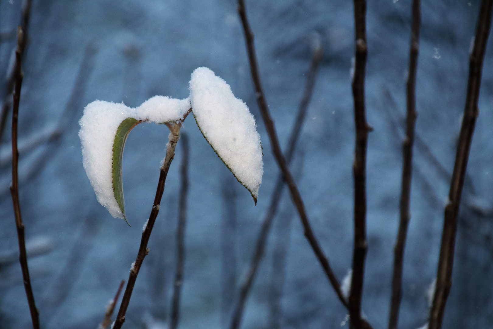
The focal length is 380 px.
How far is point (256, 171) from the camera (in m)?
0.153
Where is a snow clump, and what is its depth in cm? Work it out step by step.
Position in the image: (227, 126)
Edges: (197, 68), (256, 200)
Size in pixels = sqrt((256 - 197)^2 + (200 - 68)^2) = 145 px
Physical size: about 5.9 cm
Depth = focal length * physical size / size in pixels = 380 * 5.9 / 145 = 15.5 cm
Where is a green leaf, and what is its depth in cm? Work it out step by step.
Position in the image: (118, 160)
Edges: (125, 119), (127, 223)
Size in pixels = sqrt((127 - 125)^2 + (223 - 119)^2) = 104 px
Physical size: about 4.5 cm
Depth = focal length * physical size / size in pixels = 380 * 4.5 / 104 = 16.4 cm
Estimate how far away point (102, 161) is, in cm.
16.5
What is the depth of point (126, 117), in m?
0.167
